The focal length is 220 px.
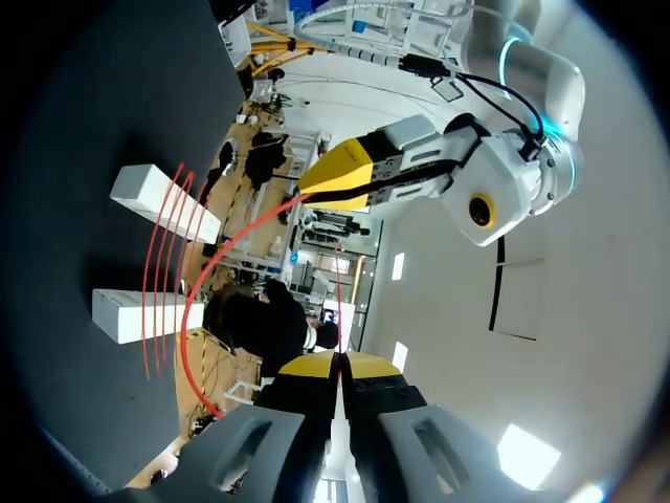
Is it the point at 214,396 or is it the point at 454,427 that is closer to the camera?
the point at 454,427

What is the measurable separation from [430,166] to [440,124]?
295.2 centimetres

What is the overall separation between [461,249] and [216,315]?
2621 mm

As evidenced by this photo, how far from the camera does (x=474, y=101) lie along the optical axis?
5.502 feet

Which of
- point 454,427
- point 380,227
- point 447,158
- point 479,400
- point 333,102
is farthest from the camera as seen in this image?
point 380,227

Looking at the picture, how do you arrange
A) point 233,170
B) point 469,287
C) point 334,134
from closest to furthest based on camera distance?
point 233,170
point 469,287
point 334,134

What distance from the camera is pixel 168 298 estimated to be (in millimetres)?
377

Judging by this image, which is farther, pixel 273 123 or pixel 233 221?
pixel 273 123

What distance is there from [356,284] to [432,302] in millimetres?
2459

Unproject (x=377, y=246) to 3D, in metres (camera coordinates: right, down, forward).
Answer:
(0.856, -0.231, 5.107)

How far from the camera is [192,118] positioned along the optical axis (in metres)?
0.368

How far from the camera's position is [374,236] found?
5096 millimetres

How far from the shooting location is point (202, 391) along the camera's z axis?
1.748 metres

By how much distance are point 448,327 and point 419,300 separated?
107.4cm

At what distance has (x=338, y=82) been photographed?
6.338ft

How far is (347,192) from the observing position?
15.1 centimetres

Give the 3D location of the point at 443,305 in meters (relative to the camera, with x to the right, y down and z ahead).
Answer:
(1.317, 0.625, 2.569)

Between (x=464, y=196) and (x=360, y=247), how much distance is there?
4978mm

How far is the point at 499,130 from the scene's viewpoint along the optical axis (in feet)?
5.355

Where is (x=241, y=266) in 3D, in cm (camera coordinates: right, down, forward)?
(-91.8, 9.2, 189.5)

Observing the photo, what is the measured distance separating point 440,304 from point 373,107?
2.679m

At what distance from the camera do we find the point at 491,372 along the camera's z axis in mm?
1359

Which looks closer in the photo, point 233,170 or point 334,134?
point 233,170
